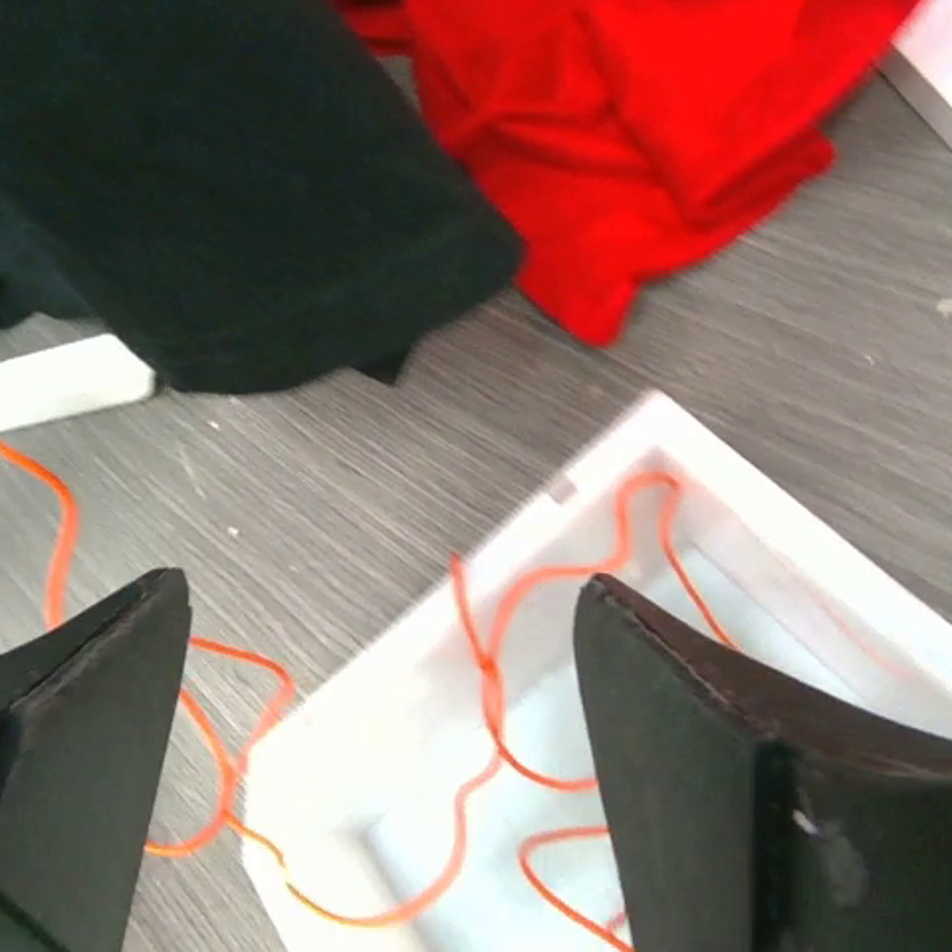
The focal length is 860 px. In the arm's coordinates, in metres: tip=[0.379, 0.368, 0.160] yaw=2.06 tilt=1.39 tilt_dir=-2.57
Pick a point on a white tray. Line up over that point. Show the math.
White tray: at (369, 754)
Spot straight below the gripper: (566, 746)
Error right in the image ≈ -0.040 m
Error up in the image ≈ -0.009 m
Image right, in the arm's axes = (cos(yaw), sin(yaw)) = (cos(2.06), sin(2.06)) = (-0.470, 0.883)
Image up, in the arm's axes = (-sin(yaw), cos(yaw)) = (-0.883, -0.470)
Move = error right * image right + error up * image up = -0.040 * (-0.470, 0.883) + (-0.009) * (-0.883, -0.470) = (0.027, -0.031) m
Goal = tip + move = (0.379, 0.368) + (0.027, -0.031) = (0.406, 0.337) m
Distance to move = sqrt(0.027^2 + (-0.031)^2) = 0.041 m
Lined up already (within 0.02 m)? 0.041 >= 0.02, so no
